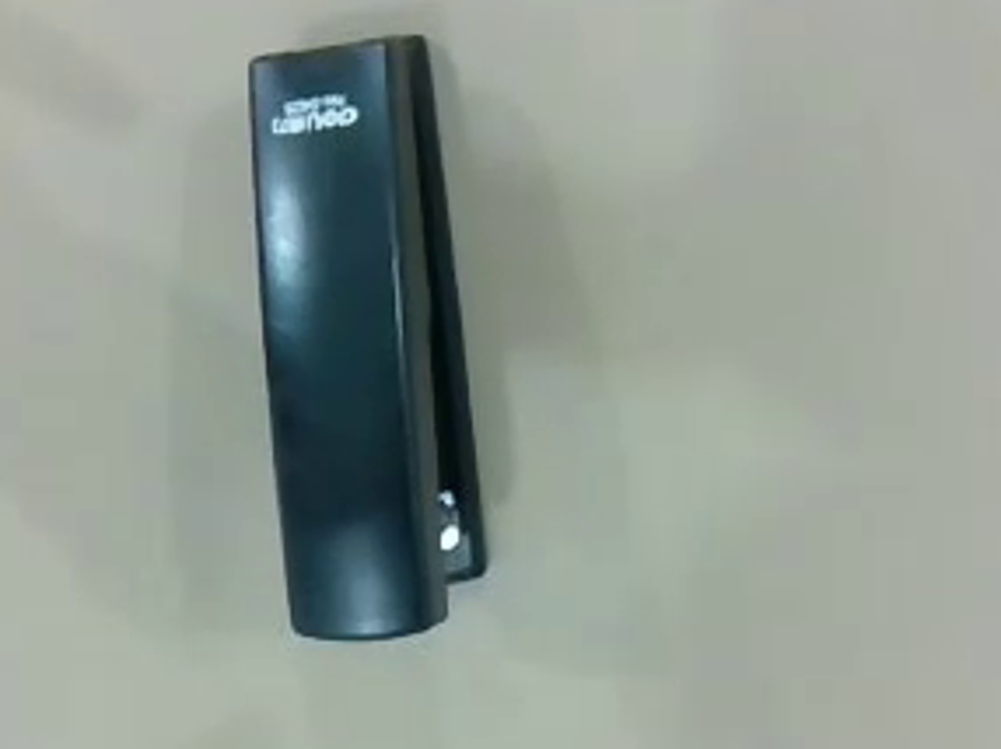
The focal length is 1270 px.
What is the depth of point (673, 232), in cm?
25.5
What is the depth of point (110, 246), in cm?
28.3
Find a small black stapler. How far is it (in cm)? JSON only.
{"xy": [365, 330], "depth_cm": 22.7}
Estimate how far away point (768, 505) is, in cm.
26.8
